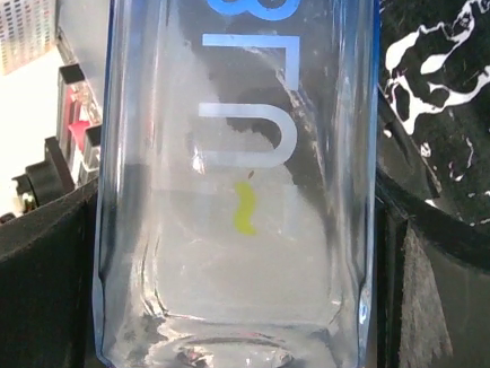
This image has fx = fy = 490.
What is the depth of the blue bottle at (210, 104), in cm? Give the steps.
True span ≈ 5.7 cm
Endpoints: (106, 101), (376, 109)
Span in pixels = √((376 − 106)² + (109 − 101)²) = 270 px
Depth = focal length × true span ÷ span in pixels = 490 × 5.7 ÷ 270 = 10.3 cm
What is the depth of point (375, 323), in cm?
10.1
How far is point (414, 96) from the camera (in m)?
0.227
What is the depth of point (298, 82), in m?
0.102
